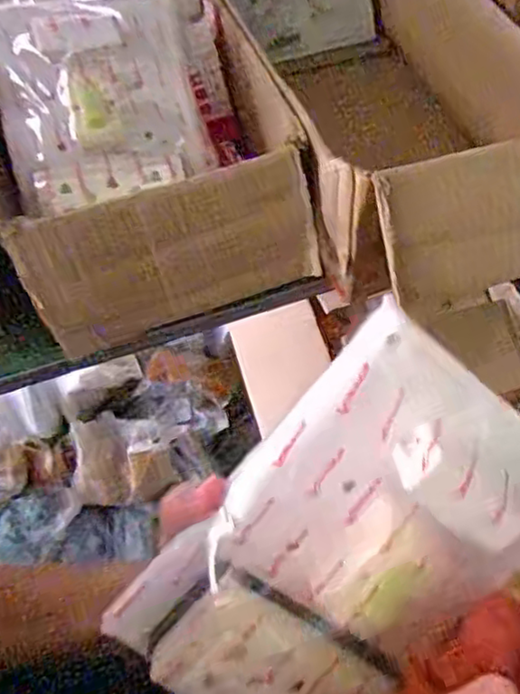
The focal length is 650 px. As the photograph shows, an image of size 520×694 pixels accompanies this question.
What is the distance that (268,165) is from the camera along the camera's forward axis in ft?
1.47

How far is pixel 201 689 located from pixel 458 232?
34.9 cm

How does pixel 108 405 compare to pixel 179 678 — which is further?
pixel 108 405

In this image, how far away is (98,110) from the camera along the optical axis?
47.4 centimetres

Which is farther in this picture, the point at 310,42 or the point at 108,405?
the point at 108,405

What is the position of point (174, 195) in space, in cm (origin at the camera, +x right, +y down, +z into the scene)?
(-5.5, -10.1, 44.9)

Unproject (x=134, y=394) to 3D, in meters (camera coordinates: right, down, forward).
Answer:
(-0.184, 0.073, 1.014)

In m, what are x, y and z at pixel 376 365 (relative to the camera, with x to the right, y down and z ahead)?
(0.046, 0.007, 0.248)

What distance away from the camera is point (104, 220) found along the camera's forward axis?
0.45 metres

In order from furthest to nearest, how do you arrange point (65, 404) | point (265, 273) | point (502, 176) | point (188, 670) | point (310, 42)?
point (65, 404) → point (310, 42) → point (265, 273) → point (502, 176) → point (188, 670)

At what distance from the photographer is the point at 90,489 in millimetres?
996

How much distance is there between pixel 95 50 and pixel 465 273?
12.25 inches

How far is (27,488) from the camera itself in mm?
981

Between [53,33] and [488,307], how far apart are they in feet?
2.21

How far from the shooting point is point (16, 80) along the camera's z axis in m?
0.49

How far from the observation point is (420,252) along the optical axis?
0.47m

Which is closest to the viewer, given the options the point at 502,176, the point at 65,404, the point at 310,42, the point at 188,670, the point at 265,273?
the point at 188,670

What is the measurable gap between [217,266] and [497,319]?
0.58m

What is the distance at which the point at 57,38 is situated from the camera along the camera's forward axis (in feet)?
1.59

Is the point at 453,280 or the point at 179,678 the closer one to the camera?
the point at 179,678

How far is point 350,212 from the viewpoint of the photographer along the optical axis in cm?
46.8

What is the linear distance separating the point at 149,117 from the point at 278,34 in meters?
0.31

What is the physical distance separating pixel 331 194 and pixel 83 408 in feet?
2.15
